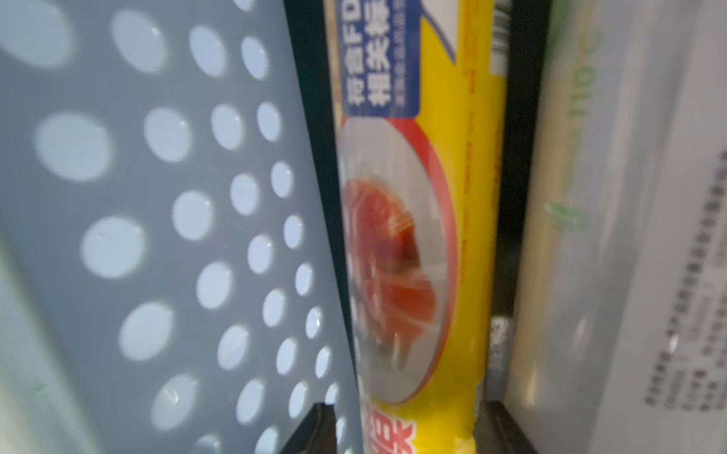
Checking: how far is the surface at <673, 119> from my camera right now?
[a] 29 millimeters
[b] 50 millimeters
[c] 85 millimeters
b
Checking: how far is the surface at <517, 447> from my camera right now?
[a] 161 millimeters
[b] 74 millimeters
[c] 34 millimeters
b
Checking: how far is the surface at <377, 435> from my camera right now?
[a] 48 millimeters
[b] 172 millimeters
[c] 26 millimeters
[d] 91 millimeters
d
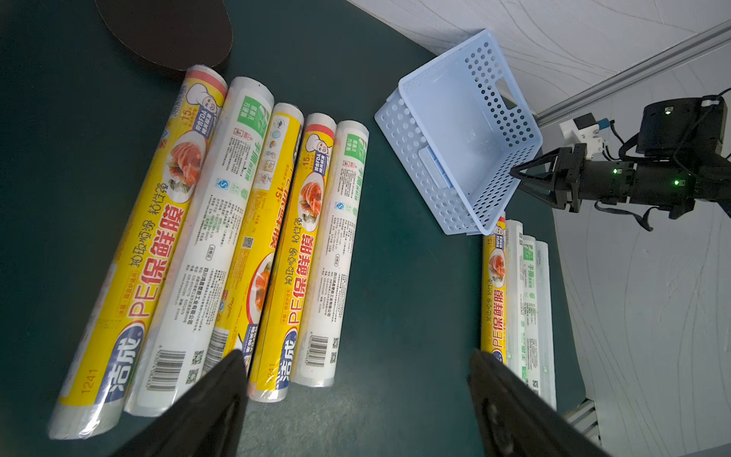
Checking: how far is the surface at <243, 394> from my camera right now?
[a] 52 millimeters
[b] 92 millimeters
b
Checking: how far is the surface at <201, 381> from my camera right now?
[a] 132 millimeters
[b] 76 millimeters
[c] 229 millimeters
b
Checking: how far is the surface at <254, 17> from my camera right now?
[a] 334 millimeters
[b] 516 millimeters
[c] 139 millimeters
[d] 216 millimeters
a
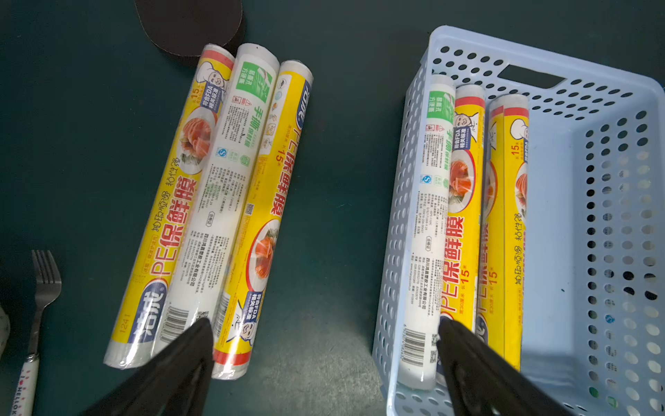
Checking: how far is the surface at <576, 30> from my camera right now?
[a] 549 millimeters
[b] 334 millimeters
b
Checking: how far is the surface at <288, 183> from my camera right now?
[a] 247 millimeters
[b] 151 millimeters
a
Checking: how far is the surface at <301, 67> from my camera right now?
[a] 151 millimeters
[b] 256 millimeters
b
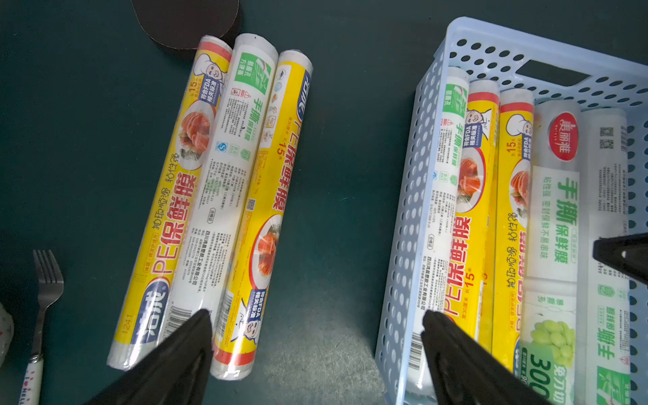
Checking: how far is the surface at <374, 266> from my camera right now?
[a] 118 millimeters
[b] 252 millimeters
b
Checking: how far is the surface at <149, 181> from my camera right now?
[a] 250 millimeters
[b] 122 millimeters
[c] 59 millimeters
a
Checking: how far is the surface at <177, 230> from my camera right now?
[a] 533 millimeters
[b] 845 millimeters
[c] 336 millimeters
[d] 212 millimeters
d
